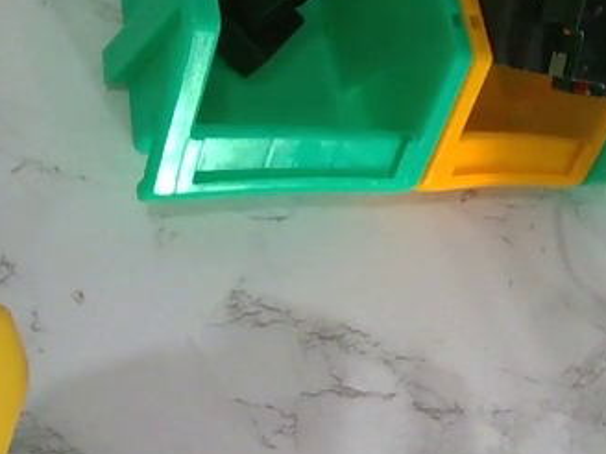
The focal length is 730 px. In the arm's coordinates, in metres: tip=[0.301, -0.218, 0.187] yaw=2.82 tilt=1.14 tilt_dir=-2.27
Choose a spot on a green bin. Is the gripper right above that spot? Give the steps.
Green bin: pixel (346, 111)
Where the gripper would land: (18, 427)
Offset right in the image ≈ 0.109 m
Offset up in the image ≈ 0.144 m
Image right, in the arm's axes = (cos(yaw), sin(yaw)) = (cos(2.82), sin(2.82)) = (-0.949, 0.316)
Image up, in the arm's axes = (-sin(yaw), cos(yaw)) = (-0.316, -0.949)
Move = offset right × image right + offset up × image up = 0.109 × (-0.949, 0.316) + 0.144 × (-0.316, -0.949) = (-0.149, -0.102) m
Target = tip + move = (0.301, -0.218) + (-0.149, -0.102) = (0.152, -0.320) m
Distance to move = √((-0.149)² + (-0.102)²) = 0.181 m
Lined up (within 0.02 m)? 0.181 ≥ 0.02, so no
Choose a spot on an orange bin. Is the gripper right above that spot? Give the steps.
Orange bin: pixel (510, 152)
Where the gripper would land: (18, 427)
Offset right in the image ≈ 0.177 m
Offset up in the image ≈ 0.130 m
Image right, in the arm's axes = (cos(yaw), sin(yaw)) = (cos(2.82), sin(2.82)) = (-0.949, 0.316)
Image up, in the arm's axes = (-sin(yaw), cos(yaw)) = (-0.316, -0.949)
Move = offset right × image right + offset up × image up = 0.177 × (-0.949, 0.316) + 0.130 × (-0.316, -0.949) = (-0.209, -0.067) m
Target = tip + move = (0.301, -0.218) + (-0.209, -0.067) = (0.092, -0.285) m
Distance to move = √((-0.209)² + (-0.067)²) = 0.219 m
Lined up (within 0.02 m)? 0.219 ≥ 0.02, so no
